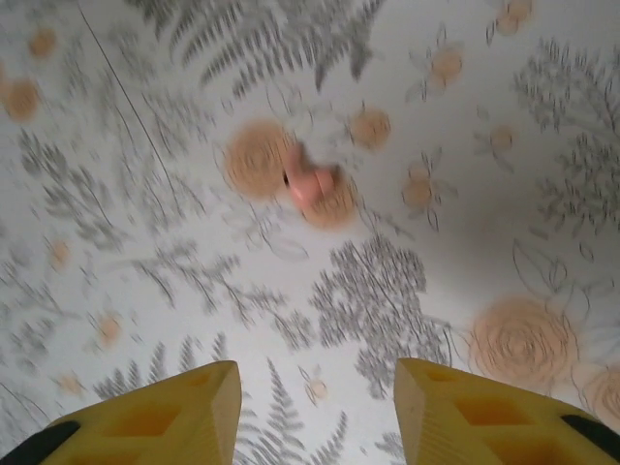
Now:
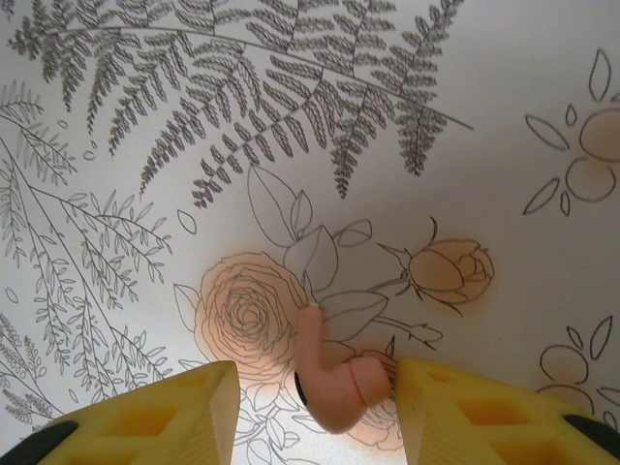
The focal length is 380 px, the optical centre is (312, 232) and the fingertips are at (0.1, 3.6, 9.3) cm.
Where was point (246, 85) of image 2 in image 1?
[271, 30]
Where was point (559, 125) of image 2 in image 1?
[423, 57]
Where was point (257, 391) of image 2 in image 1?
[257, 202]
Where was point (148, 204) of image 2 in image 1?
[203, 96]
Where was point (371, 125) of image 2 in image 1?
[336, 55]
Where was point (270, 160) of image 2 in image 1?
[281, 72]
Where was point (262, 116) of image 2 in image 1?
[278, 47]
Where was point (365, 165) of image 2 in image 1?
[332, 77]
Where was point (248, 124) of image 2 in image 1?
[270, 51]
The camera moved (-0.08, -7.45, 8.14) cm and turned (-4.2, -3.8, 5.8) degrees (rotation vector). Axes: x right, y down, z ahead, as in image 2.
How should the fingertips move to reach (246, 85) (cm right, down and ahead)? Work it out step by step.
Same point in image 1: (271, 30)
Lens distortion: small
With the camera's turn undone = (271, 30) rotated by (4.2, 3.8, -5.8) degrees = (273, -1)
Disparity in y = -1 − 85 = -86 px
Pixels from centre = -1 − 232 = -233 px
Depth = (focal length × move down − pixels from centre × move ahead) ÷ disparity = (380 × (-7.45) − (-233) × 8.14) ÷ (-86) = (-2831 − (-1896.62)) ÷ (-86) = -934.38 ÷ (-86) = 10.9 cm
Right of the camera = (x − centre x) × depth ÷ focal length = (246 − 312) × 10.9 ÷ 380 = -1.9 cm
Down from the camera = (y − centre y) × depth ÷ focal length = (85 − 232) × 10.9 ÷ 380 = -4.2 cm
Offset = (right, down, depth) − fingertips = (-1.9, -4.2, 10.9) − (0.1, 3.6, 9.3) = (-2.0, -7.8, 1.6) cm
Would the fingertips close on that exact spot? no
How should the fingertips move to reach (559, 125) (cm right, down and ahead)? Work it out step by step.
Same point in image 1: (423, 57)
Lens distortion: small
With the camera's turn undone = (423, 57) rotated by (4.2, 3.8, -5.8) degrees = (435, 5)
Disparity in x = 435 − 559 = -124 px
Pixels from centre = 435 − 312 = 123 px
Depth = (focal length × move right − pixels from centre × move ahead) ÷ disparity = (380 × (-0.08) − 123 × 8.14) ÷ (-124) = (-30.4 − 1001.22) ÷ (-124) = -1031.62 ÷ (-124) = 8.3 cm
Right of the camera = (x − centre x) × depth ÷ focal length = (559 − 312) × 8.3 ÷ 380 = 5.4 cm
Down from the camera = (y − centre y) × depth ÷ focal length = (125 − 232) × 8.3 ÷ 380 = -2.3 cm
Offset = (right, down, depth) − fingertips = (5.4, -2.3, 8.3) − (0.1, 3.6, 9.3) = (5.3, -5.9, -1.0) cm
Would the fingertips close on that exact spot? no
